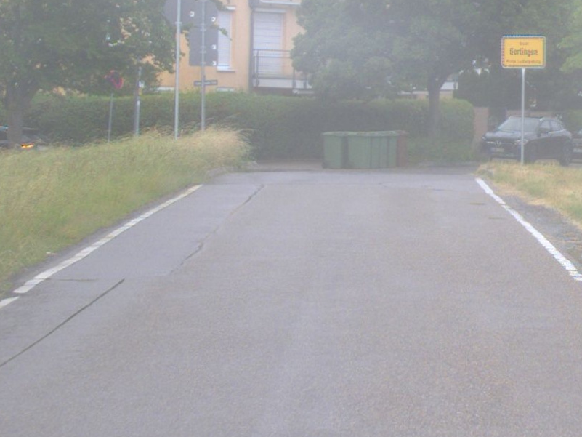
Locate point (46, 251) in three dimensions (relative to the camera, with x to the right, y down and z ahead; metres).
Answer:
(-2.34, 0.31, 24.14)

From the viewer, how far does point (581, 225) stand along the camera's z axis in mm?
28840

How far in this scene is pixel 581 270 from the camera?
21851 millimetres

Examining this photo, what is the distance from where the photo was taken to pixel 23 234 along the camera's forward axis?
22.8 m

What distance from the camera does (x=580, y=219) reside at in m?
30.5

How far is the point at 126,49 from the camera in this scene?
197 ft

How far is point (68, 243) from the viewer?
85.9 feet

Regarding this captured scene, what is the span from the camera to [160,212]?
3199 centimetres

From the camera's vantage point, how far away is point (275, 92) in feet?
254

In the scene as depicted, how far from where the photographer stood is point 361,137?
237 feet
